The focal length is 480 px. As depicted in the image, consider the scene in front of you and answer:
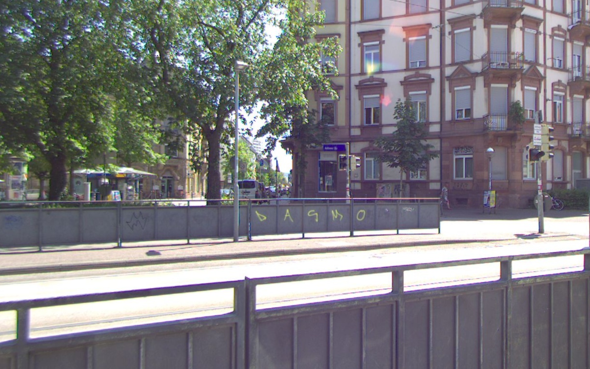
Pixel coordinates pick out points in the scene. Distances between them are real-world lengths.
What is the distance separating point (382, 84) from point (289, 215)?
890 inches

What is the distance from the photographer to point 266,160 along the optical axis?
32.6 metres

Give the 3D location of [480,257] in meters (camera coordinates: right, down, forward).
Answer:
(3.64, 1.39, 9.07)

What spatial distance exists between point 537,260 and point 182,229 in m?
7.67

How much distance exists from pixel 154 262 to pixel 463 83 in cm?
2548

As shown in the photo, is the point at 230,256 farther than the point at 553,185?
No

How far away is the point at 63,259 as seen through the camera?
8.89 metres

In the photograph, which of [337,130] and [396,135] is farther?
[337,130]

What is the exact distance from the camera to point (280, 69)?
55.4ft

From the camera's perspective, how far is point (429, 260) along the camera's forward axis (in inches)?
355

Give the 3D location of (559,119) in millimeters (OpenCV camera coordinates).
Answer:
(17768, -4210, 30312)

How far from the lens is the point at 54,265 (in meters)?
8.81

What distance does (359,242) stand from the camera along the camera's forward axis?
1095 cm

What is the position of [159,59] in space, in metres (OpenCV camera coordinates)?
(-5.20, -4.67, 19.59)

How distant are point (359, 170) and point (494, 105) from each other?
397 inches

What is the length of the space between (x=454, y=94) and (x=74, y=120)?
853 inches

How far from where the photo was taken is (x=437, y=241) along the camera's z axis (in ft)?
38.2

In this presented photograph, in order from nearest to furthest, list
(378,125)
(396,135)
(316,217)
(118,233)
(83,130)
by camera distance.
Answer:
(118,233), (316,217), (83,130), (396,135), (378,125)

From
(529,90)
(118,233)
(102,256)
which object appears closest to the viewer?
(102,256)

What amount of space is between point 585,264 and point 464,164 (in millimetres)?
22845

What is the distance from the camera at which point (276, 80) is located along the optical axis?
63.1 ft

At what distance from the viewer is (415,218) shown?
13.6 meters

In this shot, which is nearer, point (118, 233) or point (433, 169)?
point (118, 233)
